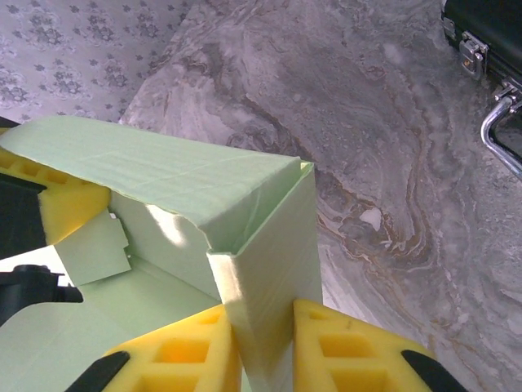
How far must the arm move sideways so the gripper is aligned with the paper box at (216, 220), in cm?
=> Left 1.1 cm
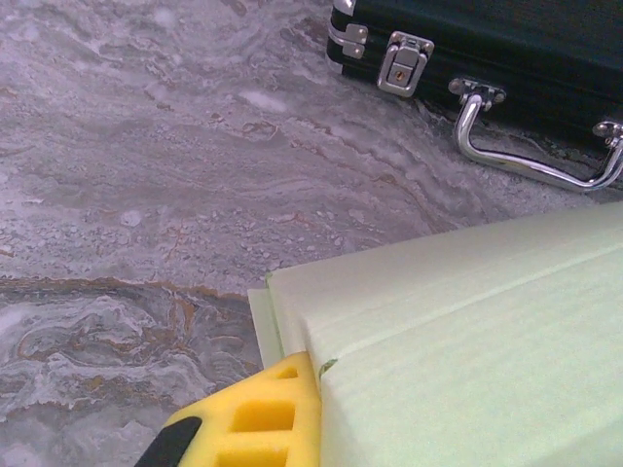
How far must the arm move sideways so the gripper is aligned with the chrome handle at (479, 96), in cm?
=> Right 9.7 cm
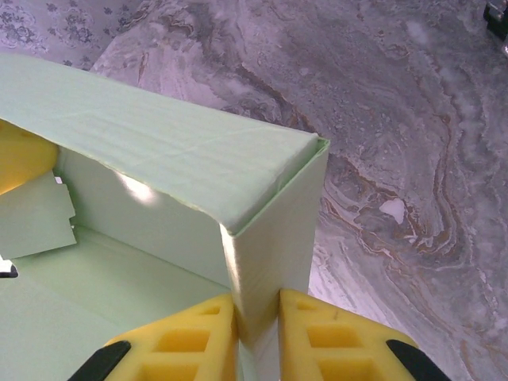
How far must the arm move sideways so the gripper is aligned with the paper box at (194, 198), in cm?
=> Left 1.3 cm
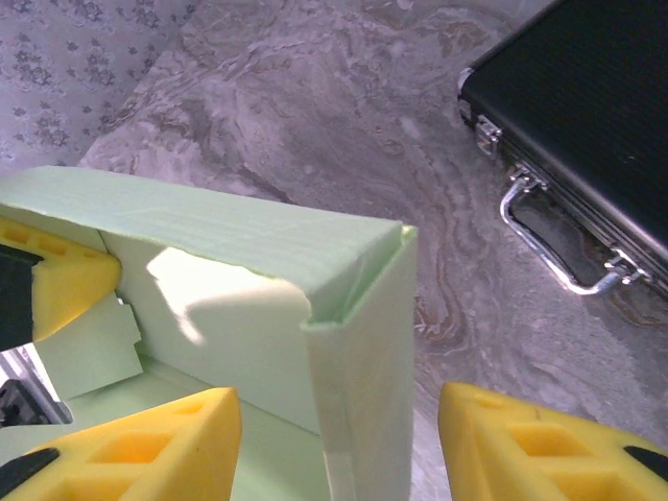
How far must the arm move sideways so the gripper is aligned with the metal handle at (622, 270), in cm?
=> Right 19.5 cm
